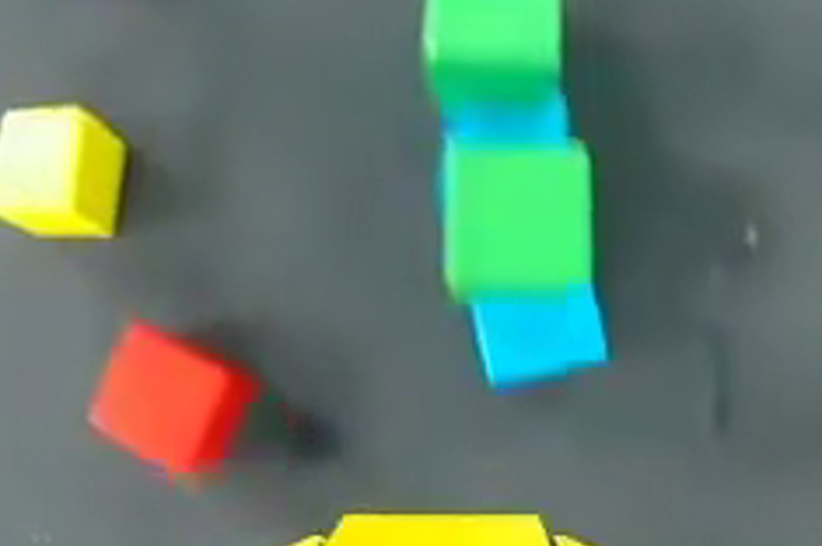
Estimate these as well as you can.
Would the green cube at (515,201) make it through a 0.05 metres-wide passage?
Yep.
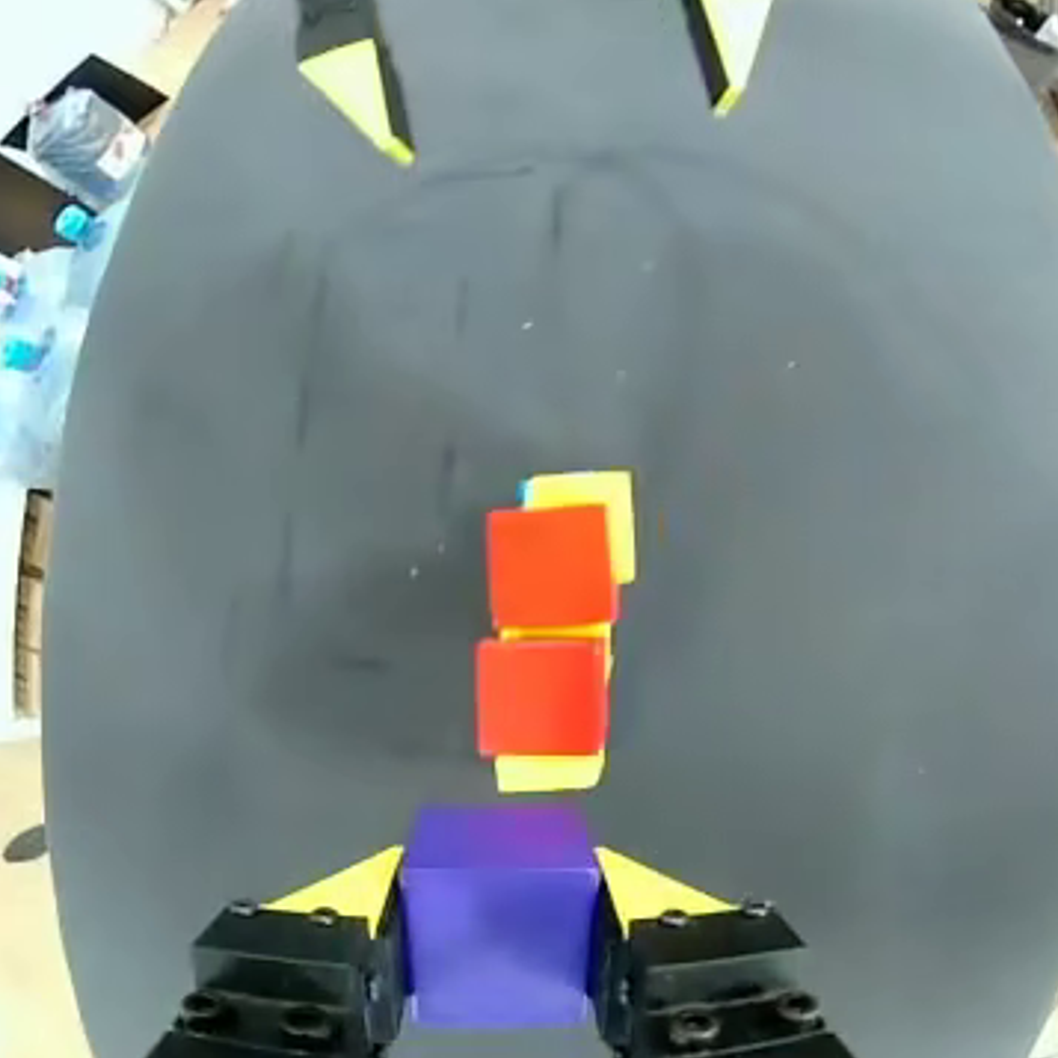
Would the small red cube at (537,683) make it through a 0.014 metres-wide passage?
Nope.
